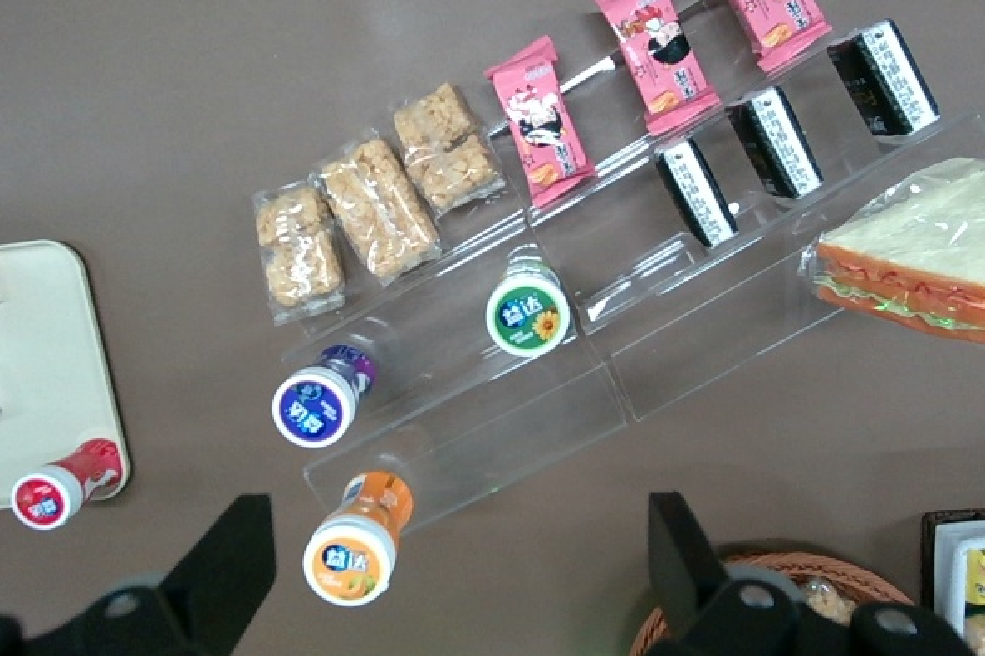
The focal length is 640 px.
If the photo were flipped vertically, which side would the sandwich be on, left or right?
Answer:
Right
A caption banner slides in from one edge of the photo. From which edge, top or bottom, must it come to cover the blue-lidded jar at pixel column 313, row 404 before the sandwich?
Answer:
Bottom
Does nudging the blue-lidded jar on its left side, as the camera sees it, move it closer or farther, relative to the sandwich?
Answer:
Closer
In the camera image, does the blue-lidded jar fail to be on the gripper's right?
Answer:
Yes
